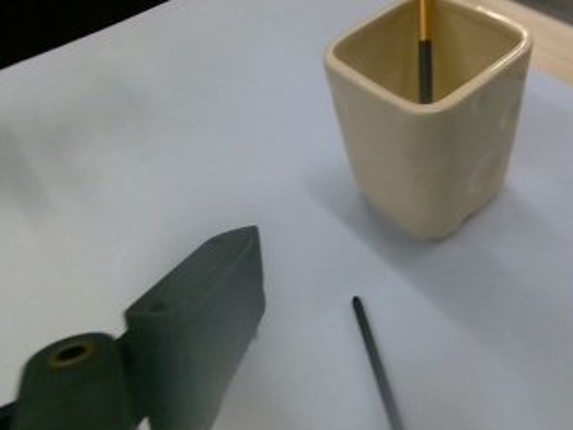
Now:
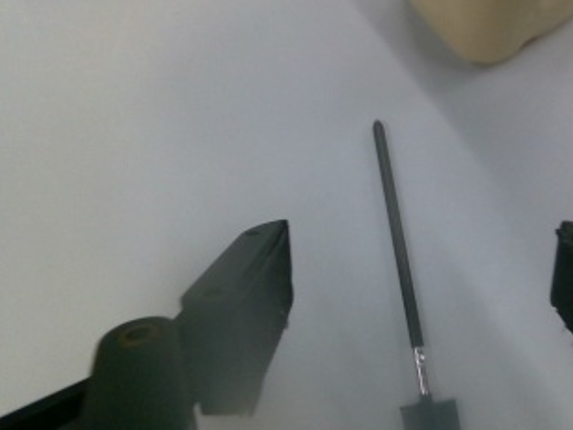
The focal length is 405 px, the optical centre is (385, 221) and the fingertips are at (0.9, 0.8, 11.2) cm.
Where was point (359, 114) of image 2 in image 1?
[339, 294]
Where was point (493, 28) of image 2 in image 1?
[438, 212]
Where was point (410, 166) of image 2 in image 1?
[388, 331]
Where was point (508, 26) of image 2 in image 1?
[449, 209]
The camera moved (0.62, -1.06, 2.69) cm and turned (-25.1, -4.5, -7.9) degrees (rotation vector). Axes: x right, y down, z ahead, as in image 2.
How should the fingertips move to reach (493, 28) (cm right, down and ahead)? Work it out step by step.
Same point in image 1: (438, 212)
Lens distortion: small
Corrected for the turn = (438, 212) rotated by (25.1, 4.5, 7.9) degrees = (493, 30)
Shift in y = 30 - 28 = 2 px, too small to triangulate
Depth ≈ 17.6 cm
Right of the camera = (x - centre x) · depth / focal length = (493 - 385) · 17.6 / 405 = 4.7 cm
Down from the camera = (y - centre y) · depth / focal length = (28 - 221) · 17.6 / 405 = -8.4 cm
Offset = (right, down, depth) - fingertips = (4.7, -8.4, 17.6) - (0.9, 0.8, 11.2) = (3.8, -9.2, 6.4) cm
Between the fingers? no
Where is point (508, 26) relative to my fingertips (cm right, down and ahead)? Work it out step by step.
Same point in image 1: (449, 209)
Lens distortion: small
Corrected for the turn = (449, 209) rotated by (25.1, 4.5, 7.9) degrees = (507, 28)
Shift in y = 28 - 26 = 2 px, too small to triangulate
Depth ≈ 17.6 cm
Right of the camera = (x - centre x) · depth / focal length = (508 - 385) · 17.6 / 405 = 5.3 cm
Down from the camera = (y - centre y) · depth / focal length = (26 - 221) · 17.6 / 405 = -8.5 cm
Offset = (right, down, depth) - fingertips = (5.3, -8.5, 17.6) - (0.9, 0.8, 11.2) = (4.4, -9.3, 6.4) cm
Between the fingers? no
